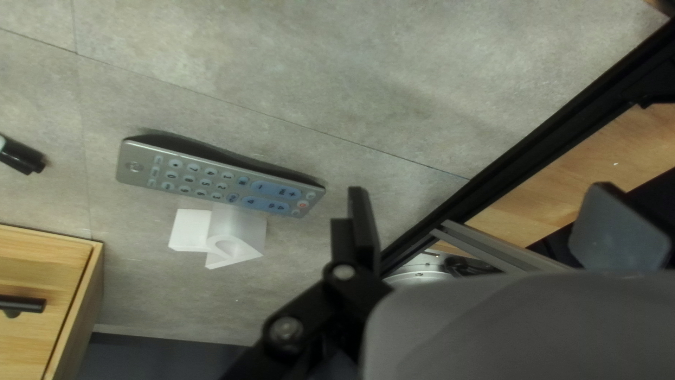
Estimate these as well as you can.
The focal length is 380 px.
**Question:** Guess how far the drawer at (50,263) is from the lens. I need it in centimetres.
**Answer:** Roughly 36.9 cm

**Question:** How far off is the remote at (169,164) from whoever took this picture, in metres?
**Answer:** Roughly 0.265 m

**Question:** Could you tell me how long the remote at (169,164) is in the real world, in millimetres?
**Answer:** Roughly 149 mm

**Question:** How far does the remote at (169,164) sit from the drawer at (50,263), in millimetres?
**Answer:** Roughly 211 mm

